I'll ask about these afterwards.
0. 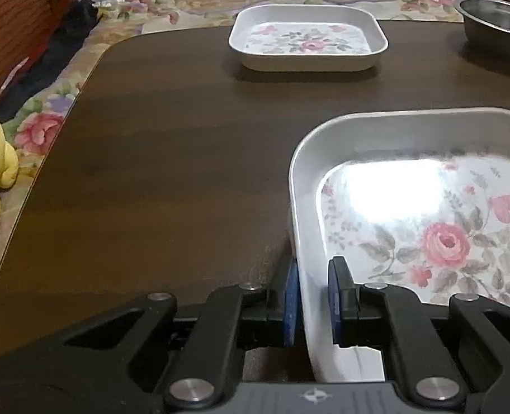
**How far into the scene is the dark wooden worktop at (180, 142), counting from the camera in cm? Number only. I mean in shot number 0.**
27.8

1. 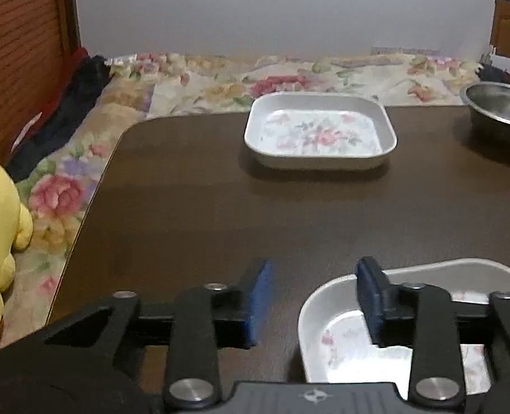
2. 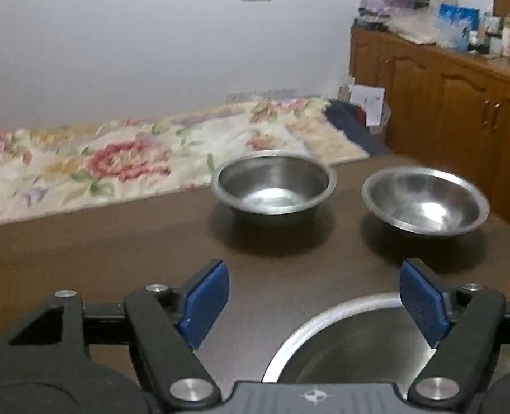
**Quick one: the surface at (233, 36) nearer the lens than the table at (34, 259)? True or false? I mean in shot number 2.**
False.

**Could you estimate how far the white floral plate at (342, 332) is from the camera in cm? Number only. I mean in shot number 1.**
22.3

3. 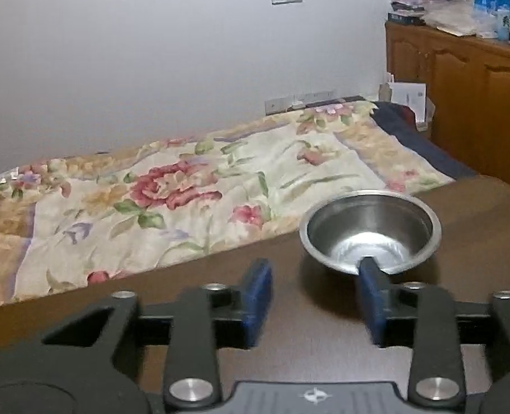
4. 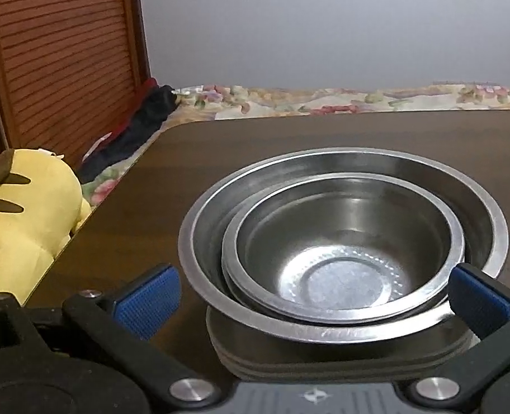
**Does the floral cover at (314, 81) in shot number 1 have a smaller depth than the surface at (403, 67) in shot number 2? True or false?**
True.

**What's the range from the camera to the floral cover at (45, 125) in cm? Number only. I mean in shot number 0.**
69.5

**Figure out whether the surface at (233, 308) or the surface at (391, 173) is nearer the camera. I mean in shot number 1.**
surface at (233, 308)

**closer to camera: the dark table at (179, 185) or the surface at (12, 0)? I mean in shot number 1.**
dark table at (179, 185)

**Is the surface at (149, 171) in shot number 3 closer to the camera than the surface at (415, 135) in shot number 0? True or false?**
False.

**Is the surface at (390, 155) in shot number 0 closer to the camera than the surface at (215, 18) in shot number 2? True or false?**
True.

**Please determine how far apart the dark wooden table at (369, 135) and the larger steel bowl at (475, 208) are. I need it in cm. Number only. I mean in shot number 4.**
30.2

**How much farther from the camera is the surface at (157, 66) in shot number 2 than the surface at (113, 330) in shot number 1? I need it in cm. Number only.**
187.8

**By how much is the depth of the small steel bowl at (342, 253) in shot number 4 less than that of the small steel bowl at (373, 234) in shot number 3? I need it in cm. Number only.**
14.8

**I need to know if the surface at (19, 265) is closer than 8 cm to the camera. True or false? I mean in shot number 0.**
False.

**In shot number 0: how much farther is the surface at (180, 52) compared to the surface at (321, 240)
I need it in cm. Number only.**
21.2

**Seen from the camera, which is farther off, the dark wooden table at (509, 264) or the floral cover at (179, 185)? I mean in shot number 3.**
floral cover

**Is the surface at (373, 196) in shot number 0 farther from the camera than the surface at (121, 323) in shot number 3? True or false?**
True.

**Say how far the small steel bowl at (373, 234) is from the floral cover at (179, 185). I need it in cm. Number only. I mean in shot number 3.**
81.1

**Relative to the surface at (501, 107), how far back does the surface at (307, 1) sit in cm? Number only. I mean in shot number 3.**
51.2

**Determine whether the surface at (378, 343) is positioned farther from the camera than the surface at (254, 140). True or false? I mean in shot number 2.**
False.

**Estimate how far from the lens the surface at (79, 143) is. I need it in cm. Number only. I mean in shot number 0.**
28.7

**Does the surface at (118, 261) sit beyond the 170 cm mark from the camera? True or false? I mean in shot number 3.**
False.

